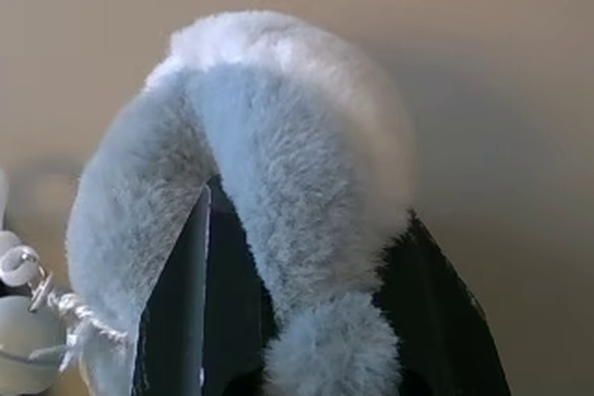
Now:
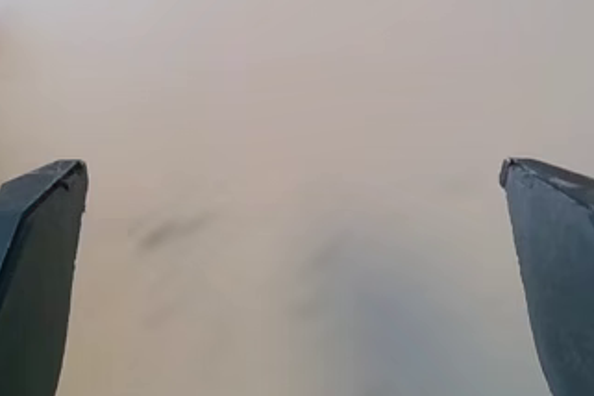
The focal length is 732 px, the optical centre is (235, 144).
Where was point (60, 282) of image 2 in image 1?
on the gripper
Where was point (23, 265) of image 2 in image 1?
on the gripper
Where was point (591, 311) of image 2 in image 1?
on the gripper
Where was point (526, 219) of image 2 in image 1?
moved
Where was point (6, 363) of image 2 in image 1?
on the gripper
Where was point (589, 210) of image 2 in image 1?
on the gripper
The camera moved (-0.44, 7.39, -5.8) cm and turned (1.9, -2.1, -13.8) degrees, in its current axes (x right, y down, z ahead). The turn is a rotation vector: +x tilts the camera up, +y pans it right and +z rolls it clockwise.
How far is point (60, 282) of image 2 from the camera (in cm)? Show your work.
In image 1: it moves with the camera, so can't triangulate
Estimated depth ≈ 10.3 cm
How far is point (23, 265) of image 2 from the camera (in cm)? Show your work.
In image 1: it moves with the camera, so can't triangulate
Estimated depth ≈ 8.9 cm
